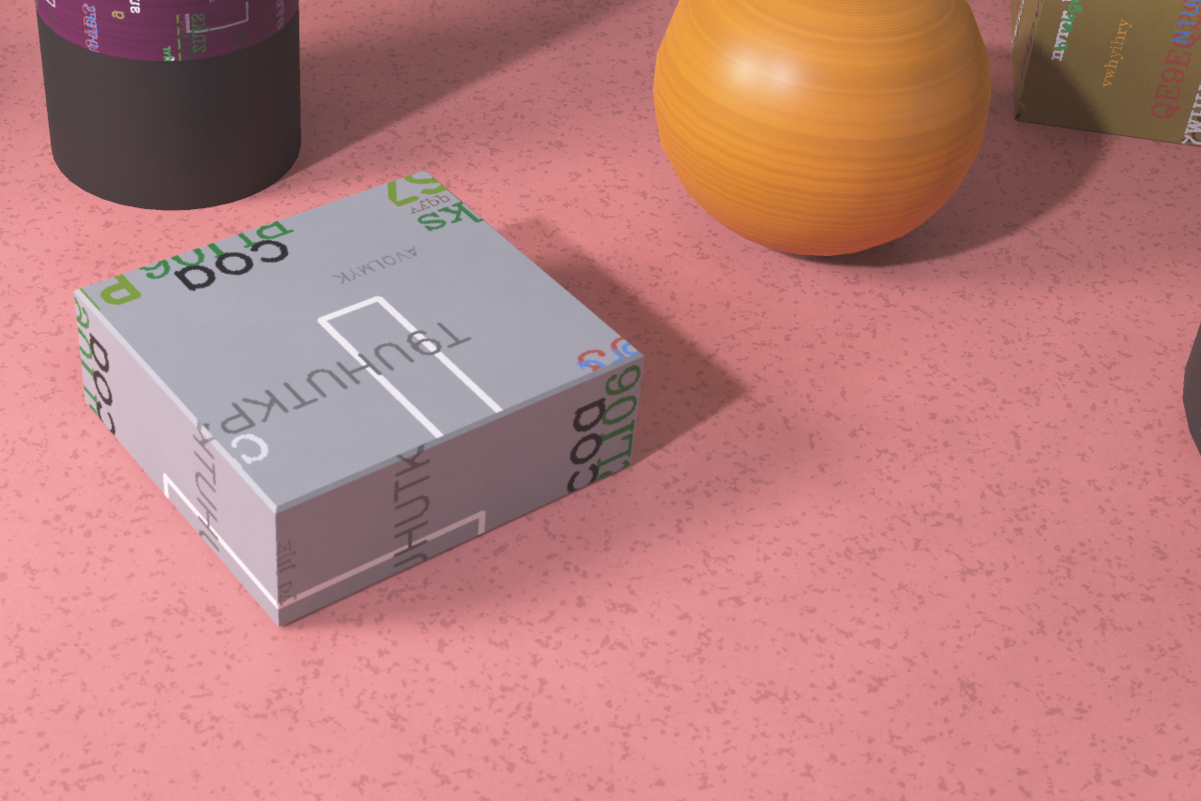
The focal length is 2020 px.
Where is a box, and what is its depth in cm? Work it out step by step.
Pixel: (356, 388)
Opposite edges: (146, 472), (558, 282)
Apparent span = √((558 - 146)² + (472 - 282)²) = 454 px
True span ≈ 9.0 cm
Distance = focal length × true span / apparent span = 2020 × 9.0 / 454 = 40.0 cm
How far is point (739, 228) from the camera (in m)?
0.46
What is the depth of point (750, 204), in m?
0.45
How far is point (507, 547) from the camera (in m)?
0.40
